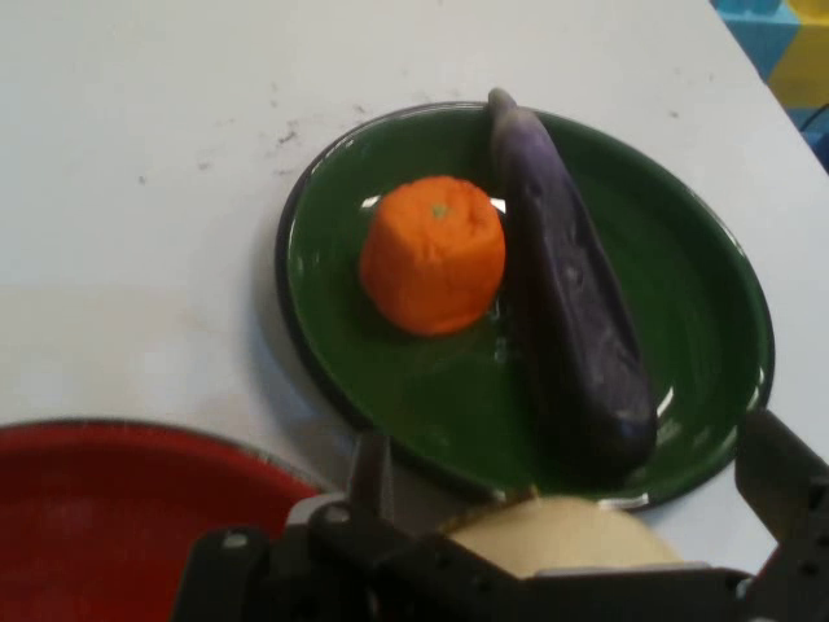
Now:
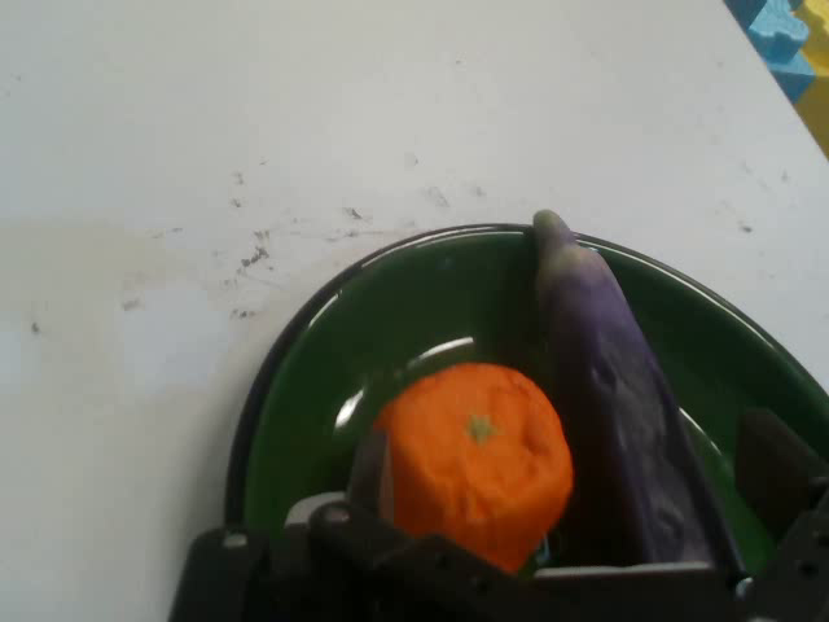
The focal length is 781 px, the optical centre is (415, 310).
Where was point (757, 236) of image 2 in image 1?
[681, 119]
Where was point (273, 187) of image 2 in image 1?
[299, 92]
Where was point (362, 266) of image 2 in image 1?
[360, 128]
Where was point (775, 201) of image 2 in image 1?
[701, 95]
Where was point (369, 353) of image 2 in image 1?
[371, 191]
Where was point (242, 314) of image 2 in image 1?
[280, 172]
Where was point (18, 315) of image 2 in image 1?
[130, 172]
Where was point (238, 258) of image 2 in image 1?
[276, 138]
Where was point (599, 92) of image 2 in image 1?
[557, 20]
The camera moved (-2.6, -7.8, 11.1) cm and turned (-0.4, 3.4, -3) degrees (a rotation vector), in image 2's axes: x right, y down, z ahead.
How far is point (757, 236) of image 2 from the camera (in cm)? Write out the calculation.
Same point in image 1: (681, 119)
Lens distortion: small
Without the rotation = (681, 119) rotated by (0.4, -3.4, 3) degrees = (640, 130)
Parallax in x = 640 - 757 = -117 px
Pixels from centre = 640 - 415 = 225 px
Depth = (focal length * move right - pixels from centre * move ahead) / parallax = (781 * (-2.6) - 225 * 11.1) / (-117) = (-2030.6 - 2497.5) / (-117) = -4528.1 / (-117) = 38.7 cm
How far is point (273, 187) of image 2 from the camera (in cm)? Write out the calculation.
Same point in image 1: (299, 92)
Lens distortion: small
Without the rotation = (299, 92) rotated by (0.4, -3.4, 3) degrees = (263, 77)
Parallax in y = 77 - 187 = -110 px
Pixels from centre = 77 - 310 = -233 px
Depth = (focal length * move down - pixels from centre * move ahead) / parallax = (781 * (-7.8) - (-233) * 11.1) / (-110) = (-6091.8 - (-2586.3)) / (-110) = -3505.5 / (-110) = 31.9 cm
